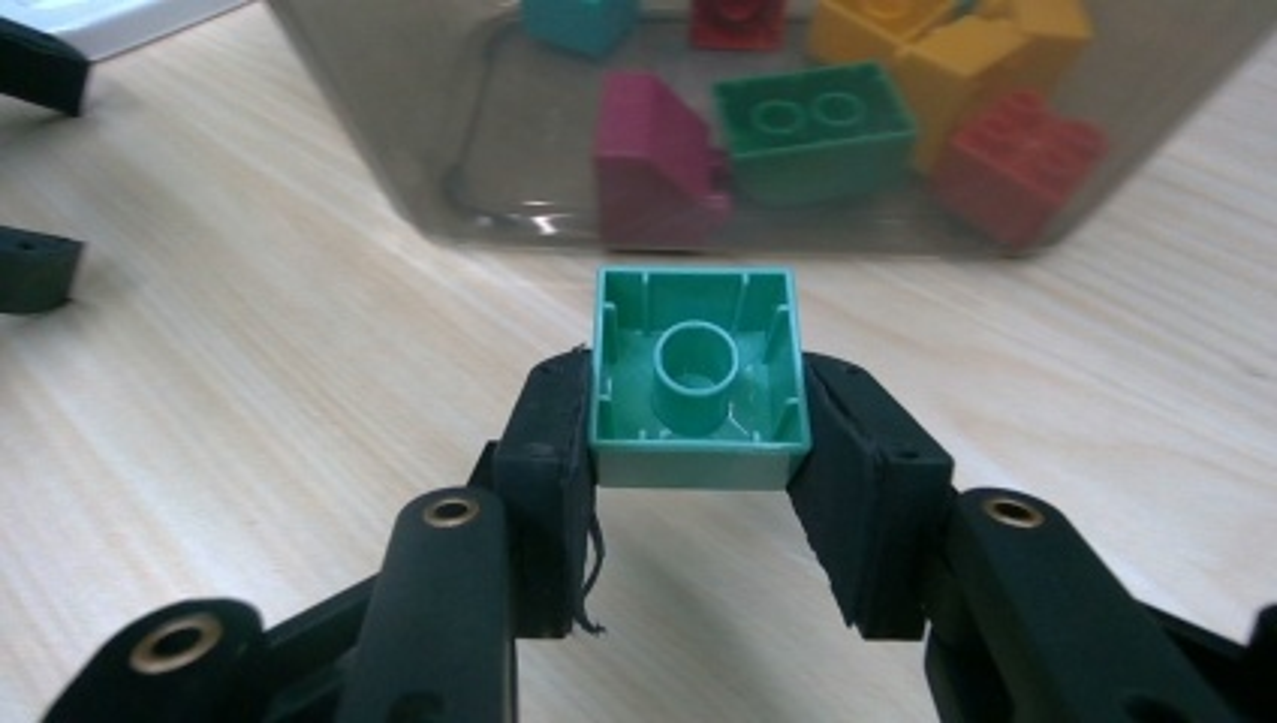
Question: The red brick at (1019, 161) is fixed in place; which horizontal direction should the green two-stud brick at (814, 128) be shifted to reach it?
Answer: right

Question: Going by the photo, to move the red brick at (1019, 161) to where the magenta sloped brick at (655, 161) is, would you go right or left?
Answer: left

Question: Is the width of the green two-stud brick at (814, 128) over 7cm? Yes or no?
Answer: no

